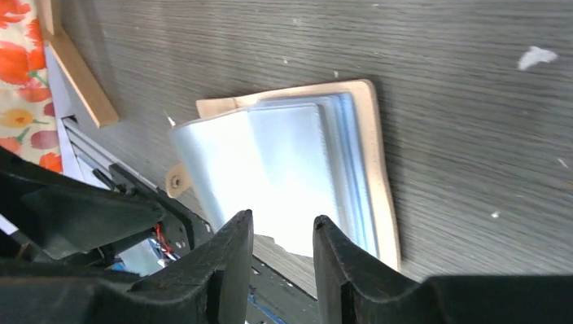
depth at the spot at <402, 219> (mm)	177
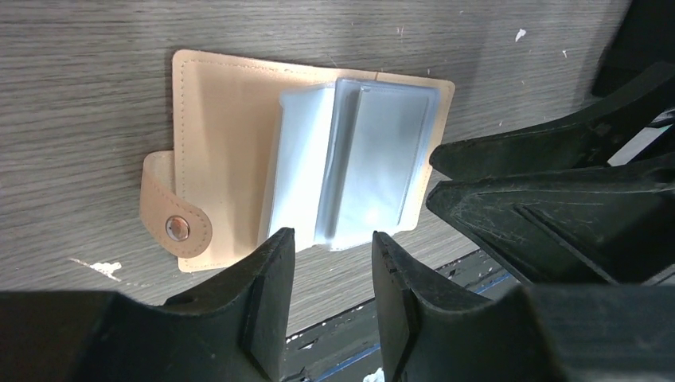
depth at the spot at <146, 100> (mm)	134
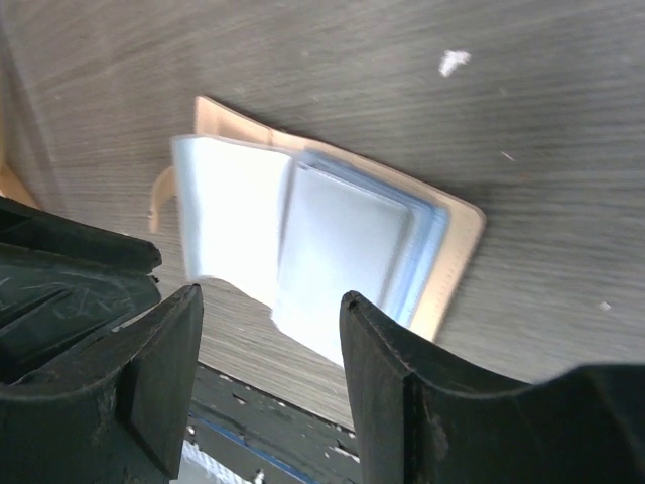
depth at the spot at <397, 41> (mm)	162
